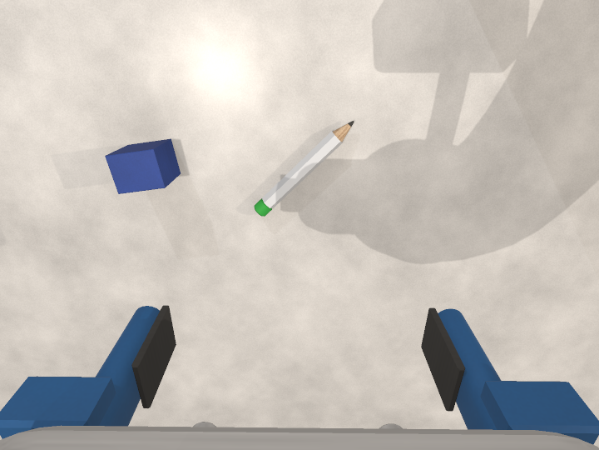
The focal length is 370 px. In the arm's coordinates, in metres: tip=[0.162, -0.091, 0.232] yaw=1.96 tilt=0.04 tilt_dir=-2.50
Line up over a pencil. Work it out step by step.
Pencil: pixel (302, 170)
Spot straight below the gripper: (302, 179)
Gap right in the picture ~ 0.001 m
Gap up in the picture ~ 0.009 m
Picture right, in the arm's axes = (cos(yaw), sin(yaw)) = (cos(1.96), sin(1.96)) = (-0.379, 0.925)
Picture up, in the arm's axes = (-sin(yaw), cos(yaw)) = (-0.925, -0.379)
Move = gap right * picture right + gap up * picture up = 0.001 * (-0.379, 0.925) + 0.009 * (-0.925, -0.379) = (-0.009, -0.002) m
Goal = tip + move = (0.162, -0.091) + (-0.009, -0.002) = (0.153, -0.093) m
Length of the move = sqrt((-0.009)**2 + (-0.002)**2) = 0.009 m
Lined up already (within 0.02 m)? 0.009 < 0.02, so yes
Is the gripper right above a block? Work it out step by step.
Block: pixel (143, 166)
Spot straight below the gripper: (302, 179)
Gap right in the picture ~ -0.097 m
Gap up in the picture ~ 0.018 m
Picture right, in the arm's axes = (cos(yaw), sin(yaw)) = (cos(1.96), sin(1.96)) = (-0.379, 0.925)
Picture up, in the arm's axes = (-sin(yaw), cos(yaw)) = (-0.925, -0.379)
Move = gap right * picture right + gap up * picture up = -0.097 * (-0.379, 0.925) + 0.018 * (-0.925, -0.379) = (0.020, -0.097) m
Goal = tip + move = (0.162, -0.091) + (0.020, -0.097) = (0.182, -0.188) m
Length of the move = sqrt(0.020**2 + (-0.097)**2) = 0.099 m
Lined up (within 0.02 m)? 0.099 >= 0.02, so no
